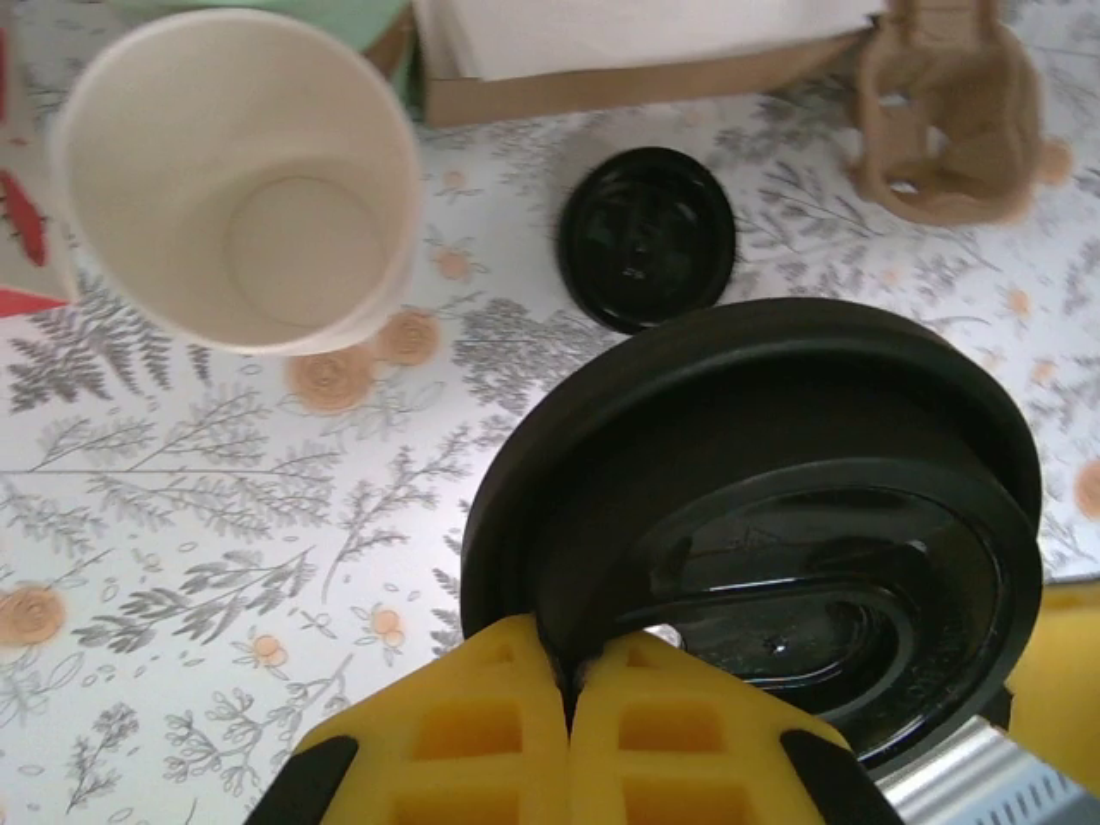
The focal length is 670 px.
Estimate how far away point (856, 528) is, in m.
0.083
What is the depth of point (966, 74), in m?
0.364
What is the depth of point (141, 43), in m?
0.165
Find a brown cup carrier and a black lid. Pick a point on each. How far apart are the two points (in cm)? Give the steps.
Brown cup carrier: at (956, 155), depth ~ 38.0 cm
Black lid: at (647, 232), depth ~ 33.8 cm
Difference across the image ~ 19.3 cm
Depth difference = 38.0 - 33.8 = 4.2 cm
Total distance = sqrt(difference across the image**2 + depth difference**2) = sqrt(19.3**2 + 4.2**2) = 19.8 cm
